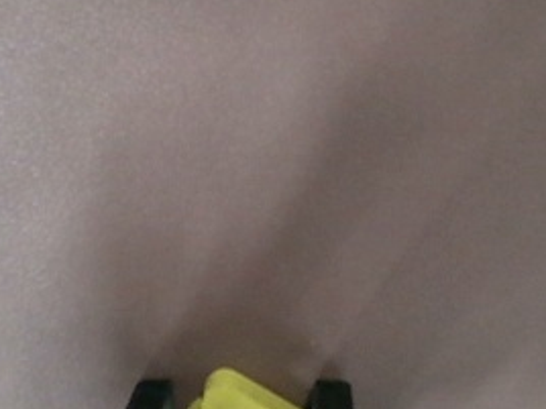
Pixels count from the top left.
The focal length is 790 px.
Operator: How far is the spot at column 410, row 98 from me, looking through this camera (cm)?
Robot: Roughly 14.3 cm.
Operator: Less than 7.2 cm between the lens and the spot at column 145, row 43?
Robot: no
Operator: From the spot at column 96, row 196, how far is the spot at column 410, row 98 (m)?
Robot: I'd say 0.061 m.
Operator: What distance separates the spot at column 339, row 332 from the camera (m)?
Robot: 0.156 m or so.
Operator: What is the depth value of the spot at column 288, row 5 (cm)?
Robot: It's roughly 13.8 cm from the lens.
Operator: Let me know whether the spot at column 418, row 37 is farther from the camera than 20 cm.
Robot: no
